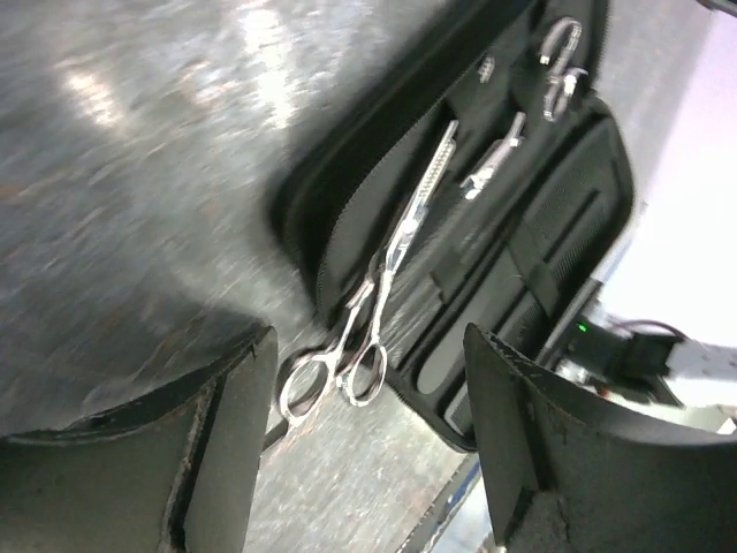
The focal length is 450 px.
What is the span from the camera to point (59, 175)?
8.6 centimetres

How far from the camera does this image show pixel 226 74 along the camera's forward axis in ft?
0.338

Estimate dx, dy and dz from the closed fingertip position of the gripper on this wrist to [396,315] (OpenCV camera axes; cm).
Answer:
(1.1, -0.2, 5.3)

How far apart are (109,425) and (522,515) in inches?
3.09

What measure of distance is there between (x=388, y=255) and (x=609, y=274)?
27.91 inches

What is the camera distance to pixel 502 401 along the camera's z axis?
0.103 m

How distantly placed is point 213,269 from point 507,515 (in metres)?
0.095

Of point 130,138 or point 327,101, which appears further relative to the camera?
point 327,101

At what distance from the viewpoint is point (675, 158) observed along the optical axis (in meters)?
0.694

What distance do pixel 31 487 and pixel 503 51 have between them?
190mm

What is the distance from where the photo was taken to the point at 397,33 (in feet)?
0.459

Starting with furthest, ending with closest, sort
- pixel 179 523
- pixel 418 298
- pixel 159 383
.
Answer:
pixel 418 298
pixel 159 383
pixel 179 523

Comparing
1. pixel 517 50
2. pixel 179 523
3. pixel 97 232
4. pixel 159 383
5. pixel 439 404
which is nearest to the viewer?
pixel 179 523

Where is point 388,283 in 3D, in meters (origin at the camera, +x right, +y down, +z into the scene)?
(0.005, 0.002, 0.172)

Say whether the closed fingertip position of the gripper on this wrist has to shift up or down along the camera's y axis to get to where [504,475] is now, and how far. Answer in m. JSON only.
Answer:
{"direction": "down", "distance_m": 0.026}

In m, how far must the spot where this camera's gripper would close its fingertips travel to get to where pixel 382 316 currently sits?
0.044

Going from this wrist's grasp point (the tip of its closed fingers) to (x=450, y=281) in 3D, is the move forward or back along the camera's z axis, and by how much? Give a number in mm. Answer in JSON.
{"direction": "forward", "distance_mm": 81}

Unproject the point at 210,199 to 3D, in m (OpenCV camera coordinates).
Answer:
(-0.042, -0.020, 0.113)

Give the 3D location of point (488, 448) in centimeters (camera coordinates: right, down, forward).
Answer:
(2.9, 4.4, 11.6)

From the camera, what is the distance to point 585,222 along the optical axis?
29.5 cm

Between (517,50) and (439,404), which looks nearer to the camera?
(517,50)

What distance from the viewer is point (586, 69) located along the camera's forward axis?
249mm

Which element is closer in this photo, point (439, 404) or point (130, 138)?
point (130, 138)

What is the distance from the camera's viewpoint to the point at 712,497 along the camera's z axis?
44 mm

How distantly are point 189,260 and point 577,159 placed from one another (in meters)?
0.240

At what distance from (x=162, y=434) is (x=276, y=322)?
0.277 ft

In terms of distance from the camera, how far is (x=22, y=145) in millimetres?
79
